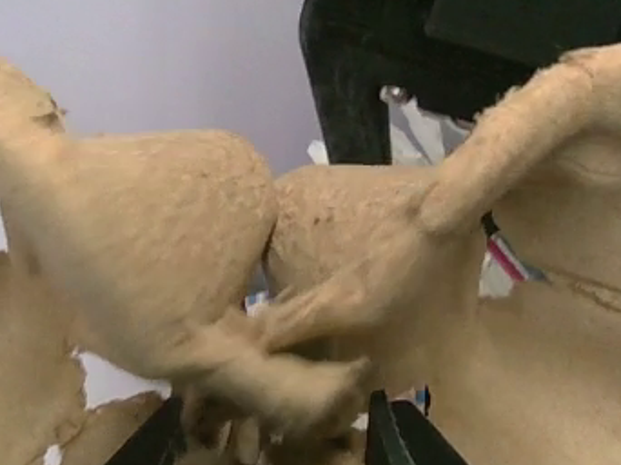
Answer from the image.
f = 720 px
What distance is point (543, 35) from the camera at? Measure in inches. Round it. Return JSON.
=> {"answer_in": 4}
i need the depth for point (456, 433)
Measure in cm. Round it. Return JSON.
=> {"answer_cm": 13}
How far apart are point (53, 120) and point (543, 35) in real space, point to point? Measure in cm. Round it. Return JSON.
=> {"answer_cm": 7}
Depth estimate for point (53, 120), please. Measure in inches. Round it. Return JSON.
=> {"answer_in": 3}
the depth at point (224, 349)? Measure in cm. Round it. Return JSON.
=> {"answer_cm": 8}
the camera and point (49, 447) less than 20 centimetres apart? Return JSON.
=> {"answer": true}
